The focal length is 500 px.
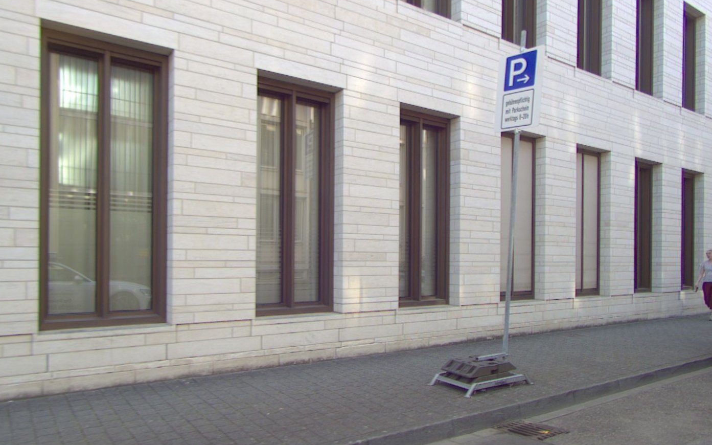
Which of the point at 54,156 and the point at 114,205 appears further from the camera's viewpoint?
the point at 114,205

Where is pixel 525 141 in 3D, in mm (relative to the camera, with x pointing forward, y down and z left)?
(10171, -1473, -3241)

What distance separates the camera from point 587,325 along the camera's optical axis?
10.5 meters

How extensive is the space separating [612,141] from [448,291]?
5.93 m

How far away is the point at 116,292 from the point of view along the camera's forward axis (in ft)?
18.4

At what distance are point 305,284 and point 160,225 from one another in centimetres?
239

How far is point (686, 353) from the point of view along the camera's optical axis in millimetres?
7969

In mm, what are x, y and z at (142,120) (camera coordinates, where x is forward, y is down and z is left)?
(6005, -1187, 2599)

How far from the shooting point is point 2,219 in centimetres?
456

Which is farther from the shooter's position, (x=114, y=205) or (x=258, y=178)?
(x=258, y=178)

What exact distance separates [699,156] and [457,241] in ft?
32.4

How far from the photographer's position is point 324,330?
22.3 ft

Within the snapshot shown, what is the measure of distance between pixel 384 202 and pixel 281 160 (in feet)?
5.45

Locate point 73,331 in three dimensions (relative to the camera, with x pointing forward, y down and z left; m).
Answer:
(4.87, 1.07, 2.89)

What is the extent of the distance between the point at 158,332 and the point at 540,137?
7907 mm

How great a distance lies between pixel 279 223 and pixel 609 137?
8.37 metres

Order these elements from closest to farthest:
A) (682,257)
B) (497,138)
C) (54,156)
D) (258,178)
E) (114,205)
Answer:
(54,156) < (114,205) < (258,178) < (497,138) < (682,257)

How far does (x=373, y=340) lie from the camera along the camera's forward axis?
7.34 metres

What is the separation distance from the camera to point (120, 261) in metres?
5.71

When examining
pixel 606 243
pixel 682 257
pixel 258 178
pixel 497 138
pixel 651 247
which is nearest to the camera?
pixel 258 178

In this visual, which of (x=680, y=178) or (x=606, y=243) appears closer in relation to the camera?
(x=606, y=243)

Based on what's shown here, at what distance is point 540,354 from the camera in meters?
7.42

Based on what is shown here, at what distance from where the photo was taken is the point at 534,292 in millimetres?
10046
